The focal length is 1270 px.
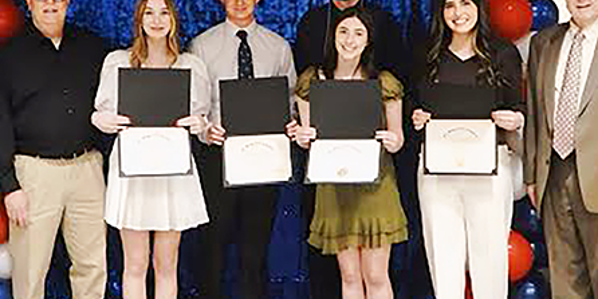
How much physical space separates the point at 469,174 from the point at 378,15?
97 cm

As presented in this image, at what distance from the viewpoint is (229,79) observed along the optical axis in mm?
5119

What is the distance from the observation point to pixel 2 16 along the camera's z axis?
527cm

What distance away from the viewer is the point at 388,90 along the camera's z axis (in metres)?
5.06

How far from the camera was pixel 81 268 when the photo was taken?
528 centimetres

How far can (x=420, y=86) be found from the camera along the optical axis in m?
5.05

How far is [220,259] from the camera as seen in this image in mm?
5470

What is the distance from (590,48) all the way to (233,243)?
1.85 meters

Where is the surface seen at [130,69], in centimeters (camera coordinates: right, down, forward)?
(-66, -31, 496)

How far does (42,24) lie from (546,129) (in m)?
2.05

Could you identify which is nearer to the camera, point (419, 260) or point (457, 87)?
point (457, 87)

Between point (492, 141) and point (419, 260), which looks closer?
point (492, 141)

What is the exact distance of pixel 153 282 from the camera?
19.5ft

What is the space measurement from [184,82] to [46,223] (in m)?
0.82

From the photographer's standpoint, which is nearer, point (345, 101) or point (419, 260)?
point (345, 101)

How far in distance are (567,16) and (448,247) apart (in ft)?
5.09

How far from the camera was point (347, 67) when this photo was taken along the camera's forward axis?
5.08 m

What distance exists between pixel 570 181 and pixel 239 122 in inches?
51.9

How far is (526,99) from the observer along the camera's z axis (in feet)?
16.9

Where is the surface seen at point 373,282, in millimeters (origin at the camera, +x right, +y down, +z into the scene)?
(304, 543, 5236)

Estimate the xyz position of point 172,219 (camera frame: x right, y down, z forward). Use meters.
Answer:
(-0.51, 0.28, 5.15)
